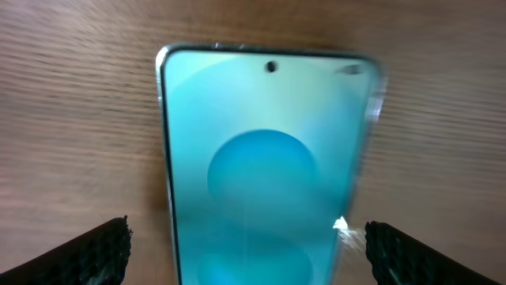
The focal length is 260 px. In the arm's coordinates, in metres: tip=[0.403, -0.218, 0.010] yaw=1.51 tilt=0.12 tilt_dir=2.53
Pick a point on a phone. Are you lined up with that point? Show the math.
Phone: at (269, 111)
Spot straight below the gripper: (250, 220)
Gap right in the image: about 0.006 m
Gap up in the image: about 0.044 m
Image right, in the arm's axes = (cos(yaw), sin(yaw)) = (cos(1.51), sin(1.51)) = (0.061, 0.998)
Image up, in the arm's axes = (-sin(yaw), cos(yaw)) = (-0.998, 0.061)
Move = gap right * image right + gap up * image up = 0.006 * (0.061, 0.998) + 0.044 * (-0.998, 0.061) = (-0.044, 0.009) m
Target = tip + move = (0.403, -0.218) + (-0.044, 0.009) = (0.359, -0.209) m
Length of the move = sqrt((-0.044)^2 + 0.009^2) = 0.045 m
Lined up (within 0.02 m)? 0.045 >= 0.02, so no
